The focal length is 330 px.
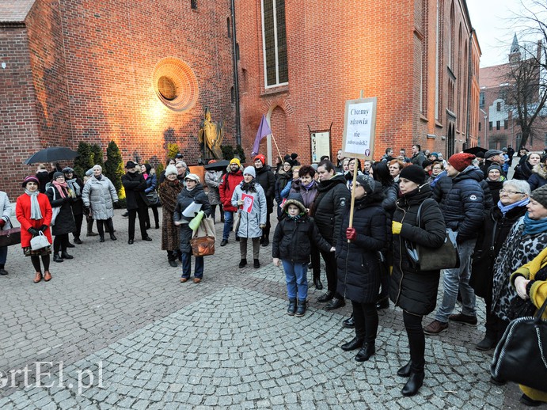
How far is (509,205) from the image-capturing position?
3279 millimetres

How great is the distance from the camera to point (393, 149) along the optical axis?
13987mm

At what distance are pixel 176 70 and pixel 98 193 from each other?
1062cm

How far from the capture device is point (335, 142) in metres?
15.5

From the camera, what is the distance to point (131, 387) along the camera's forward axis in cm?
297

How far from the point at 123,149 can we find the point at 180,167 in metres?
8.94

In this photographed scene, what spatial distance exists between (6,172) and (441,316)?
41.5ft

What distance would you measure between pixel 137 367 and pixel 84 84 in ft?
42.9

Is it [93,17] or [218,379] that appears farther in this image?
[93,17]

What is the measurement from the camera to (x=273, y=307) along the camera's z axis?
14.8 feet

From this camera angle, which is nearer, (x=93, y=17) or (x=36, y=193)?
(x=36, y=193)

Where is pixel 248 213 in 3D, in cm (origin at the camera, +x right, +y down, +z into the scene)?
(-47, 16, 624)

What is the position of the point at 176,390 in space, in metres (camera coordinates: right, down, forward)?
(-0.85, 1.64, 2.91)

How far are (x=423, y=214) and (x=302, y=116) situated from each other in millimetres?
14248

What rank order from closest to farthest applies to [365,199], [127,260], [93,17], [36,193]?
[365,199], [36,193], [127,260], [93,17]

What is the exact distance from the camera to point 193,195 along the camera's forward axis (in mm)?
5711

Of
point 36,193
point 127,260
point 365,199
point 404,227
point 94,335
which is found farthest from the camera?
point 127,260

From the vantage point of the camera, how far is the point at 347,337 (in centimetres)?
372

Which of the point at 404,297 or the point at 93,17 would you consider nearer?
the point at 404,297

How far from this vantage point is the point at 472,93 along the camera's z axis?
40948mm

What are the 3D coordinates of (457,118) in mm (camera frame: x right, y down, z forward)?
(15023, -7074, 27467)

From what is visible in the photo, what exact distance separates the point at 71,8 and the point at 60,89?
10.5ft

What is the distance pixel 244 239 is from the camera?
6.27 metres
